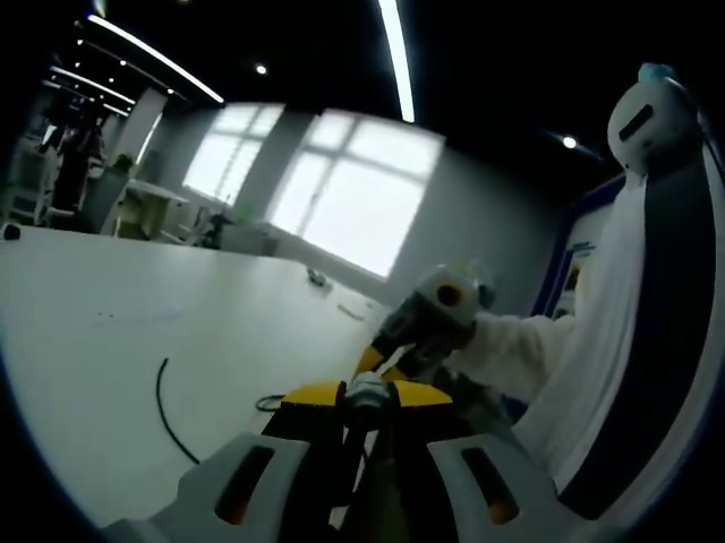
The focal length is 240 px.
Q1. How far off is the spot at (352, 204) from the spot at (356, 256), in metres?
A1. 0.57 m

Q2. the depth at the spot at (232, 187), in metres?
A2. 2.84 m

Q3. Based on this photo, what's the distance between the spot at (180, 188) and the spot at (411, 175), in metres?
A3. 3.82 m

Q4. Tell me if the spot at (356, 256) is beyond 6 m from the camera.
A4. no

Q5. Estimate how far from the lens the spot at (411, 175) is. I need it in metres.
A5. 2.37 m

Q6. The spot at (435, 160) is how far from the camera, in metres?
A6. 2.29 m

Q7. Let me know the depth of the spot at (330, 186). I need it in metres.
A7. 2.56 m

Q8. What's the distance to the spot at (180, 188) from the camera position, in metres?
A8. 3.09 m

